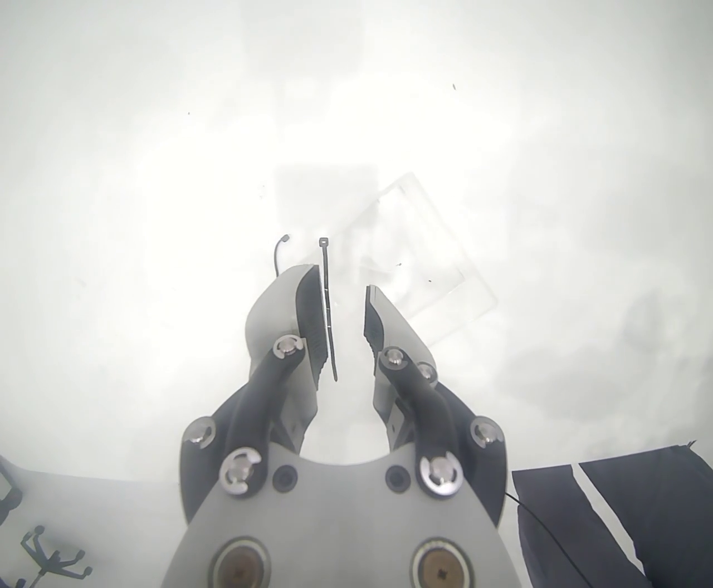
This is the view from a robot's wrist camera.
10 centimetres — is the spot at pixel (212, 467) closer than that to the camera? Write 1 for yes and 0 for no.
1
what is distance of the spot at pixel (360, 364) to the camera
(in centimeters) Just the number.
22.0
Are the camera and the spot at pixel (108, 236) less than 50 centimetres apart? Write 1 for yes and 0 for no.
1
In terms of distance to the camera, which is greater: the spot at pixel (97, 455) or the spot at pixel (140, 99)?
spot at pixel (97, 455)
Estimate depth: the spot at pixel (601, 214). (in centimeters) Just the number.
17.0
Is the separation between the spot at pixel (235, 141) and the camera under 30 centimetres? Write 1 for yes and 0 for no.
1
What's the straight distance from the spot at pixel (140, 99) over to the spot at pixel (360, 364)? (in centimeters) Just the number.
24.1
